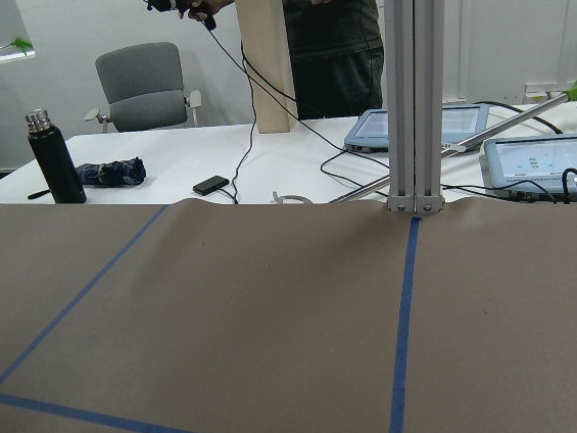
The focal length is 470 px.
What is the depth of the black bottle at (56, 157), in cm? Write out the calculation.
Real size ≈ 6.9 cm
Endpoints: (39, 165), (68, 152)
Apparent size = √((68 - 39)² + (165 - 152)²) = 32 px
Distance = focal length × real size / apparent size = 470 × 6.9 / 32 = 101.3 cm
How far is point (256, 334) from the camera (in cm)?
48.7
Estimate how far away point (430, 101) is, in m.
0.545
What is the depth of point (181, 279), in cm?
59.8
